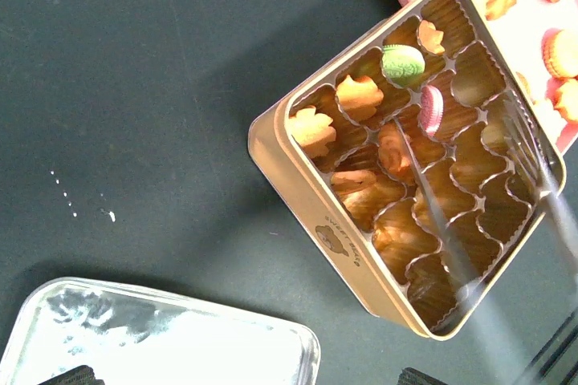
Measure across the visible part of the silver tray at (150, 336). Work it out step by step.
Actual size: about 17.8 cm
Opposite edges: (13, 331), (311, 331)
Size in the image = 311 - 13 = 298 px
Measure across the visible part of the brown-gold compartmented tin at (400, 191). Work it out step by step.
Actual size: about 18.7 cm
Opposite edges: (322, 250), (526, 97)
Size in the image = sqrt((526 - 322)^2 + (250 - 97)^2) = 255 px
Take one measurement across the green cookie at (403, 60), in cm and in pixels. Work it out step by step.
Actual size: about 2.2 cm
Opposite edges: (403, 45), (403, 80)
Size in the image = 80 - 45 = 35 px
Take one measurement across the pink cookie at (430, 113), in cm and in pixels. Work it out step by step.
Actual size: about 3.3 cm
Opposite edges: (429, 134), (433, 87)
Size in the image = sqrt((433 - 429)^2 + (134 - 87)^2) = 47 px
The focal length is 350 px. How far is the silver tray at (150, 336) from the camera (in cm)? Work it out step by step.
Distance = focal length * actual size / size in the image = 350 * 17.8 / 298 = 20.9 cm
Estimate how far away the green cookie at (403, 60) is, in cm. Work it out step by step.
Distance = focal length * actual size / size in the image = 350 * 2.2 / 35 = 22.0 cm
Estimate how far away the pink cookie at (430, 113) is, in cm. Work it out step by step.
Distance = focal length * actual size / size in the image = 350 * 3.3 / 47 = 24.6 cm
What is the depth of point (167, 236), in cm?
21.6
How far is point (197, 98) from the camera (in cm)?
22.7
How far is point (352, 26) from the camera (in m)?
0.271
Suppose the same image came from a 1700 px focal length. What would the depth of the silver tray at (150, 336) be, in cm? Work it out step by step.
Distance = focal length * actual size / size in the image = 1700 * 17.8 / 298 = 101.5 cm
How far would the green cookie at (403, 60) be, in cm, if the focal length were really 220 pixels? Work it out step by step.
Distance = focal length * actual size / size in the image = 220 * 2.2 / 35 = 13.8 cm
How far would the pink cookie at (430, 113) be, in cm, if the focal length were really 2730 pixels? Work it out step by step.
Distance = focal length * actual size / size in the image = 2730 * 3.3 / 47 = 191.7 cm
